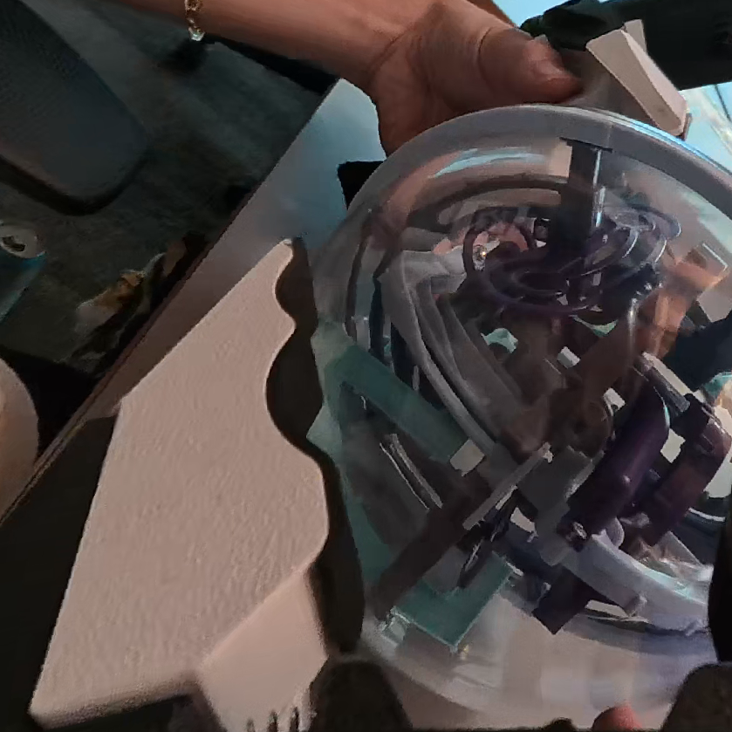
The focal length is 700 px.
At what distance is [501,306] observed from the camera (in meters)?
0.15

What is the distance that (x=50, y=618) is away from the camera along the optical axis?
0.08 meters

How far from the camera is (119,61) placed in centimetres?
141.4

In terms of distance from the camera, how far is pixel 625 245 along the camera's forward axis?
5.48 inches

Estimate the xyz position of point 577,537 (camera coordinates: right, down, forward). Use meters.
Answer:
(0.046, 0.035, 0.143)

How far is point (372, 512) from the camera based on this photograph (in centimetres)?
17.3

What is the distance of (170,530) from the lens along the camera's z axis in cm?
8.2

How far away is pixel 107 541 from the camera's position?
0.08m

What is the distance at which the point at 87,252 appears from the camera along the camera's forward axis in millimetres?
1162

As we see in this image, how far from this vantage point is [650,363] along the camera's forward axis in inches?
5.45

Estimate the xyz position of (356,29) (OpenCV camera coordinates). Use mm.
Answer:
(0, -141, 286)

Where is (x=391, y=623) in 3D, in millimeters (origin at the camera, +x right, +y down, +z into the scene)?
(10, 60, 180)
